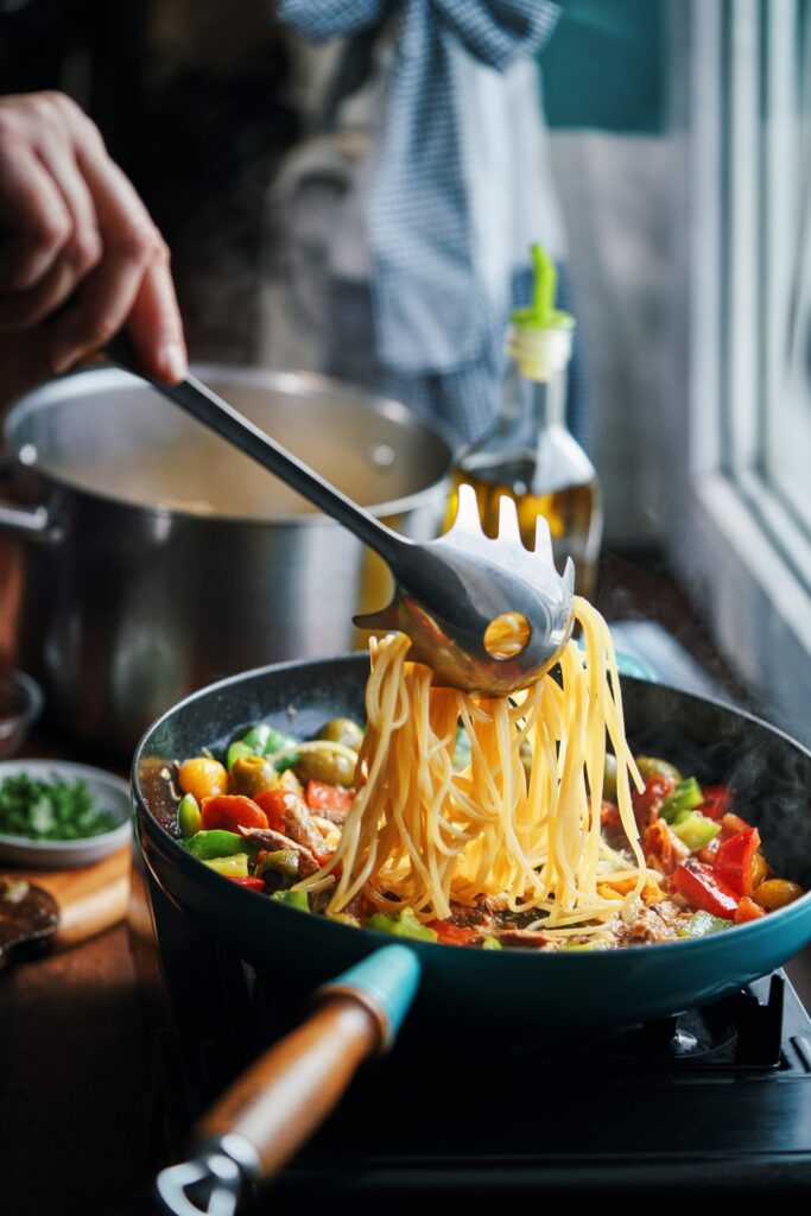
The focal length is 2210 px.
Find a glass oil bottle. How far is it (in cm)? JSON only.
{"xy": [538, 442], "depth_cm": 141.2}
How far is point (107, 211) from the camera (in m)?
1.185
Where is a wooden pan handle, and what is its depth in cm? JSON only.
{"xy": [295, 1082], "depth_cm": 80.9}
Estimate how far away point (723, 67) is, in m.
1.824
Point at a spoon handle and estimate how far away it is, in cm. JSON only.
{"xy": [268, 455], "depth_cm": 107.3}
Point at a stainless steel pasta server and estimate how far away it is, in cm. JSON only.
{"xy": [433, 580], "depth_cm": 102.1}
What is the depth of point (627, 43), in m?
1.857
